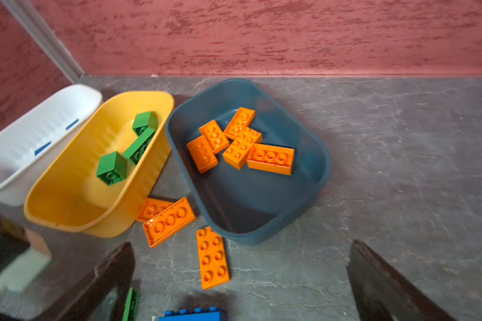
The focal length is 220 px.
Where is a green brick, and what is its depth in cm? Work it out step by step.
Location: (145, 120)
Endpoints: (132, 127), (156, 118)
Span in the image = √((156 − 132)² + (127 − 118)²) = 26 px
Actual span ≈ 4.7 cm
Distance from the camera = focal length × actual span / span in the image = 220 × 4.7 / 26 = 39.8 cm
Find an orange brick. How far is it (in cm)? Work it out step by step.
Location: (212, 256)
Endpoints: (199, 259), (225, 254)
Span in the image = √((225 − 199)² + (259 − 254)²) = 26 px
Actual span ≈ 3.2 cm
Distance from the camera = focal length × actual span / span in the image = 220 × 3.2 / 26 = 27.1 cm
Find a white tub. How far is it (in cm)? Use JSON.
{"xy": [2, 168], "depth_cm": 44.4}
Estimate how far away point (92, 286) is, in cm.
7.0
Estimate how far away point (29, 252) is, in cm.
15.9
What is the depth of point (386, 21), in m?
0.369
